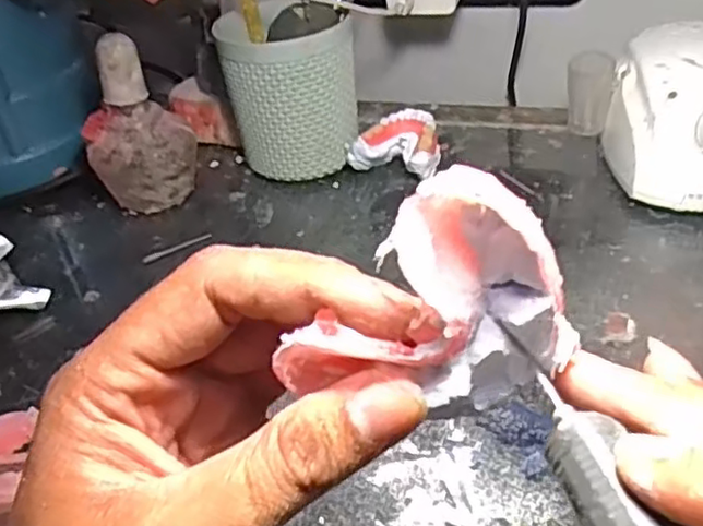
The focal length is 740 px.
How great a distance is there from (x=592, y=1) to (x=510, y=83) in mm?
88

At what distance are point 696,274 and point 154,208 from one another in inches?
14.18

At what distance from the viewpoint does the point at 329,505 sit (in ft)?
1.056

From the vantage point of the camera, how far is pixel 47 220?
569 millimetres

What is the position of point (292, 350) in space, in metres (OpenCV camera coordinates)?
(-0.014, 0.020, 0.172)

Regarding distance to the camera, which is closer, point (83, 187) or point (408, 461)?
point (408, 461)

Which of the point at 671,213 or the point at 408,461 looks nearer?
the point at 408,461

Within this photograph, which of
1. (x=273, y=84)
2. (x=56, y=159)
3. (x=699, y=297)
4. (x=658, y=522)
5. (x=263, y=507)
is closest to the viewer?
(x=658, y=522)

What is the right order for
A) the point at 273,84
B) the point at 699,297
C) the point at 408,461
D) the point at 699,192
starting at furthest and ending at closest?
the point at 273,84 > the point at 699,192 > the point at 699,297 > the point at 408,461

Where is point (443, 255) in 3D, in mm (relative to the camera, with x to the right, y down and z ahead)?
(20, -2, 158)

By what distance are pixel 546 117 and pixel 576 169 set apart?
88 millimetres

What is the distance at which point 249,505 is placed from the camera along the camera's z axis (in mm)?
158

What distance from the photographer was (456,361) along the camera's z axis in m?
0.167

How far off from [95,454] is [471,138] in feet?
1.536

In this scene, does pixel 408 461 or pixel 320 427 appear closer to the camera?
pixel 320 427

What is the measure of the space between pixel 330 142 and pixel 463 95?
0.171 m

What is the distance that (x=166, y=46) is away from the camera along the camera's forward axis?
2.346 ft

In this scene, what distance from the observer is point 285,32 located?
49.8cm

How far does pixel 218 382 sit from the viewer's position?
0.201m

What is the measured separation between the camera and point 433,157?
52.8 cm

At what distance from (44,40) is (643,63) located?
16.69 inches

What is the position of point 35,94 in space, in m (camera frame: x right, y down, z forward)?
(-0.235, -0.126, 0.558)

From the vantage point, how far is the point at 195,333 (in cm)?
17.2
